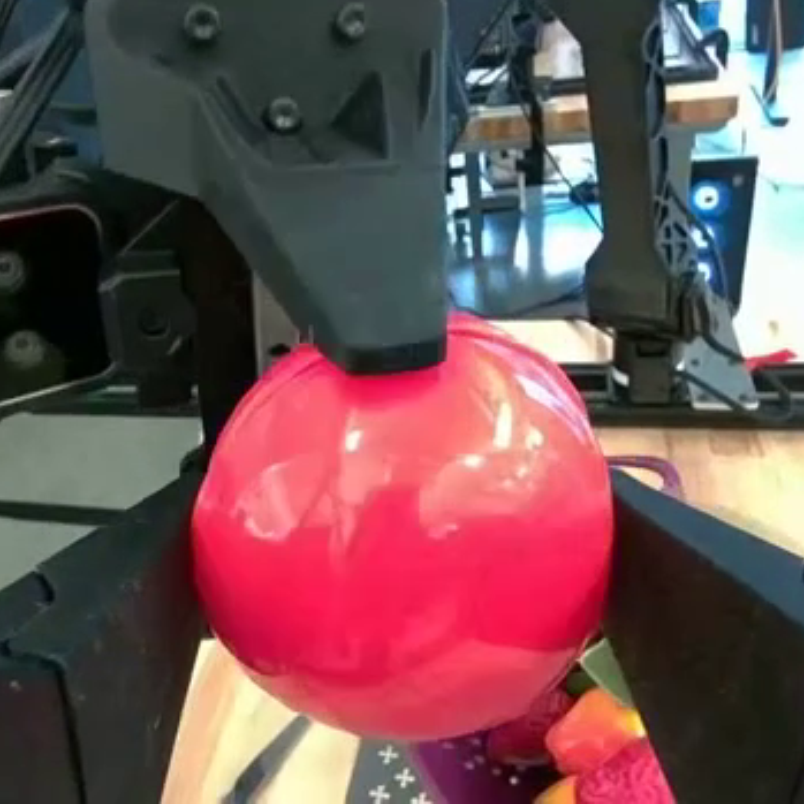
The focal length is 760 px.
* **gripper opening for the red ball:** 0.050m.
